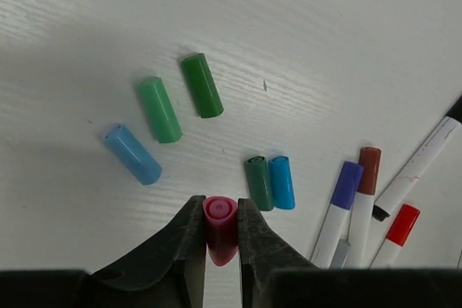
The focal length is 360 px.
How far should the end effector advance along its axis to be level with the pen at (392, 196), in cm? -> 6.0
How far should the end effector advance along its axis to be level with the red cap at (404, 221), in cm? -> 5.4
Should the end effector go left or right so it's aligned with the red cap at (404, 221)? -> right
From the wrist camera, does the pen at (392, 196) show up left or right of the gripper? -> right
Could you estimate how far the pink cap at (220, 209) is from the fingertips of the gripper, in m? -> 0.023
